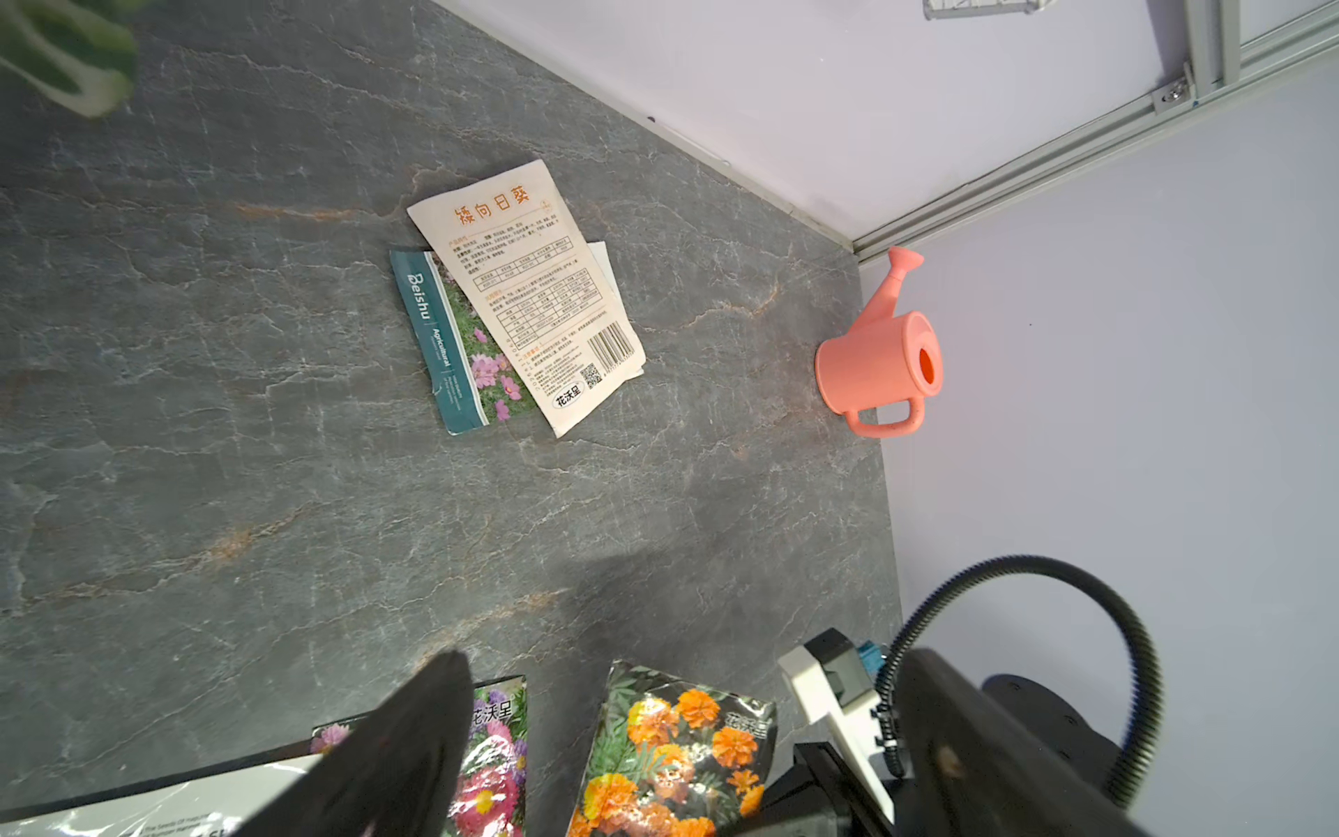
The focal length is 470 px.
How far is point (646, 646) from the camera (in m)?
0.37
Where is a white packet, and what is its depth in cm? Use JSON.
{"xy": [499, 231], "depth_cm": 34.1}
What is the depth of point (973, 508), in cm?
64.6
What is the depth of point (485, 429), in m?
0.32
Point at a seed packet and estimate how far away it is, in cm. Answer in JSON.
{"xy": [685, 742], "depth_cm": 26.9}
